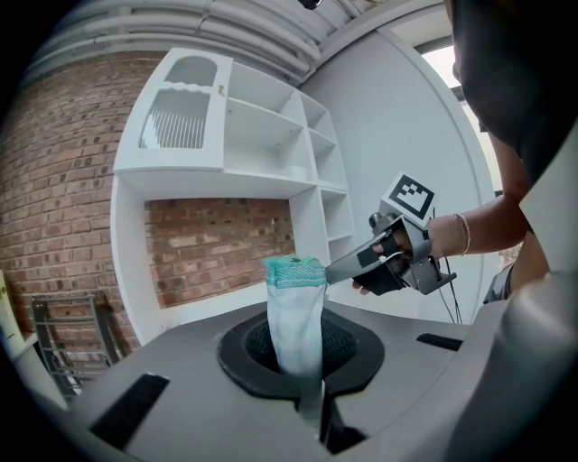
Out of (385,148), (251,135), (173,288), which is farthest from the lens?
(385,148)

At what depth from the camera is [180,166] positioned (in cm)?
26.6

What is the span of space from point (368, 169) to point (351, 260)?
80.3 cm

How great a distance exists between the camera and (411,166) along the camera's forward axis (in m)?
0.59

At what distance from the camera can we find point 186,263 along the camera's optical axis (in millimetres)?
499

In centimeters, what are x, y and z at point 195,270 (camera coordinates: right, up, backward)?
(-43.6, -17.9, -52.1)

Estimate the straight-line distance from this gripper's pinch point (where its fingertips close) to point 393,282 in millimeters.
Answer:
167

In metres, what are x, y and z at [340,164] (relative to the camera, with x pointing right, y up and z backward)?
(0.298, 0.414, -0.790)

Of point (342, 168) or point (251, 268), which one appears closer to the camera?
point (251, 268)

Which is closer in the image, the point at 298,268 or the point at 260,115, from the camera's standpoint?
the point at 298,268

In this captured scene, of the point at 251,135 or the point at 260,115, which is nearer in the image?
the point at 260,115

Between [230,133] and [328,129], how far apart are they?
0.65 meters

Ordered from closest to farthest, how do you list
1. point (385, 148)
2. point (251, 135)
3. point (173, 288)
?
point (173, 288) → point (251, 135) → point (385, 148)

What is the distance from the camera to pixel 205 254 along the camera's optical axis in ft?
1.83

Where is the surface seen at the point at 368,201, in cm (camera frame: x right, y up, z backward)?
(44.6, 17.1, -75.4)

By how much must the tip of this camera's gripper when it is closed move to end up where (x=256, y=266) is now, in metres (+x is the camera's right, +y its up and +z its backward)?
(-0.211, -0.145, -0.603)

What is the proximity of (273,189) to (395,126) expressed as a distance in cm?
84.7

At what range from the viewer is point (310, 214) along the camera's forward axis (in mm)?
664

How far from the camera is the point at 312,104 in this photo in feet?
2.35

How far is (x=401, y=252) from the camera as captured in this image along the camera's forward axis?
150 mm

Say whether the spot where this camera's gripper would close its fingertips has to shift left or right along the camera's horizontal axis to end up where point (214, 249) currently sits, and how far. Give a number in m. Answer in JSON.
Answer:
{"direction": "left", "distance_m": 0.378}

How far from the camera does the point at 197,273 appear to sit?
523 mm

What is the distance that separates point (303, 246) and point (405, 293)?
52.7 centimetres

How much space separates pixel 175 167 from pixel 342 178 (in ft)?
2.68

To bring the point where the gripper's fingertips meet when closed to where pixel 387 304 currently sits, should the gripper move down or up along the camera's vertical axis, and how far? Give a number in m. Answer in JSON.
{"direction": "down", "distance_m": 0.227}

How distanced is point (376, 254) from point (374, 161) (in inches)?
32.15

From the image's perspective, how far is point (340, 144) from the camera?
832 millimetres
